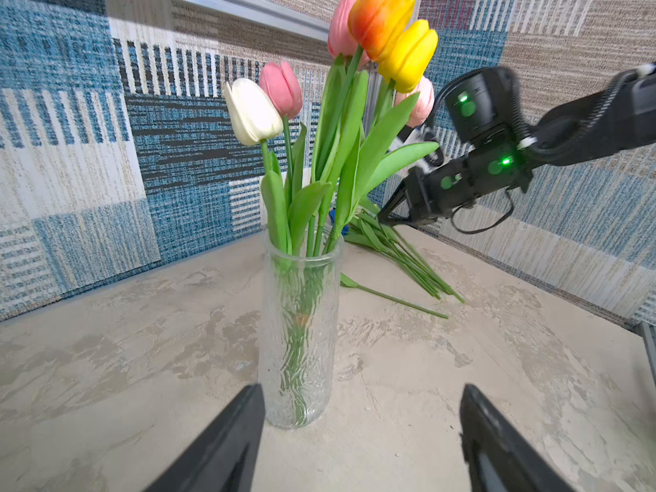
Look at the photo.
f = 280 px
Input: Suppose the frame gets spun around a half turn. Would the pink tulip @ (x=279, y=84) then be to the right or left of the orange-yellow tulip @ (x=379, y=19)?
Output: Right.
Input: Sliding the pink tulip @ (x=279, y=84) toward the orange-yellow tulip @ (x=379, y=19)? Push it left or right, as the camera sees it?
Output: Right.
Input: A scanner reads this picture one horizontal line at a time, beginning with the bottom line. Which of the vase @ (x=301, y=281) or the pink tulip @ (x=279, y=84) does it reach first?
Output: The vase.
